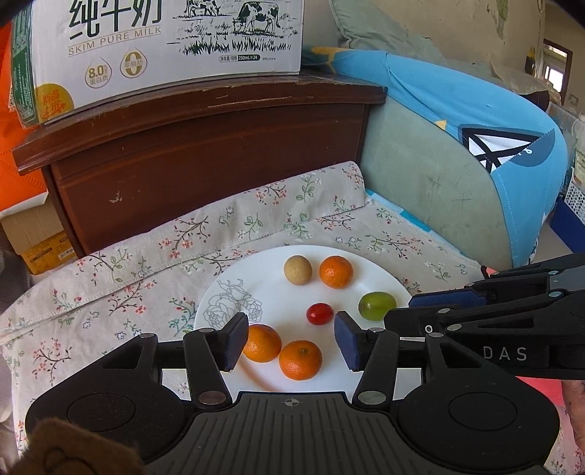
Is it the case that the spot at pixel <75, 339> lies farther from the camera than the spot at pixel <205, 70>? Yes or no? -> no
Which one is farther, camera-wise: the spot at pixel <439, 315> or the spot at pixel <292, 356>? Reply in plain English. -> Comparing the spot at pixel <439, 315> with the spot at pixel <292, 356>, the object at greater depth is the spot at pixel <292, 356>.
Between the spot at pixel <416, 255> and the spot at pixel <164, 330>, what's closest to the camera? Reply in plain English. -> Between the spot at pixel <416, 255> and the spot at pixel <164, 330>, the one more in the foreground is the spot at pixel <164, 330>.
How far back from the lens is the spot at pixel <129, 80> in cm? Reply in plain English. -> The distance between the lens and the spot at pixel <129, 80> is 21.0 centimeters.
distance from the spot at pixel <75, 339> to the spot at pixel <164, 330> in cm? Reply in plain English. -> In the real scene, the spot at pixel <75, 339> and the spot at pixel <164, 330> are separated by 10.2 centimeters, point to point.
